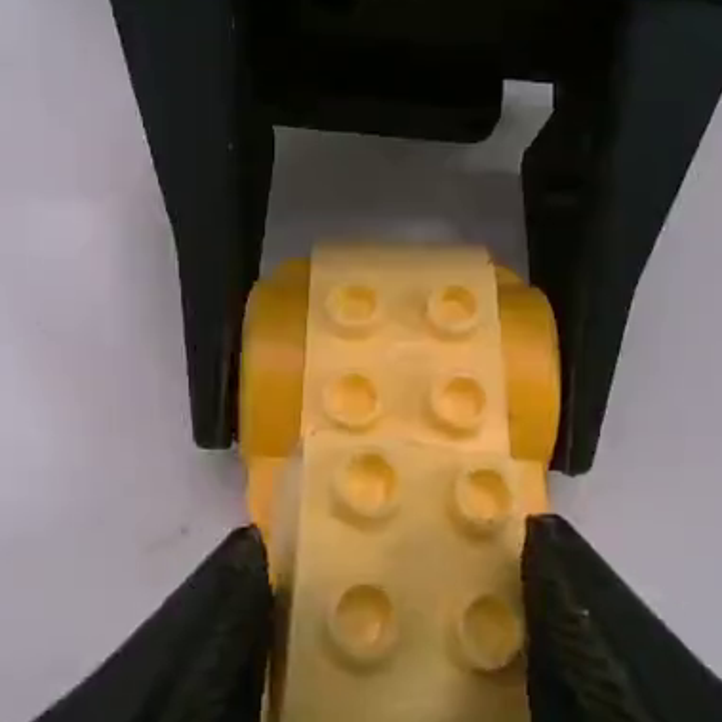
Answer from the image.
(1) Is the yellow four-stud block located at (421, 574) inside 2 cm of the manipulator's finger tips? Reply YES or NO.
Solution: YES
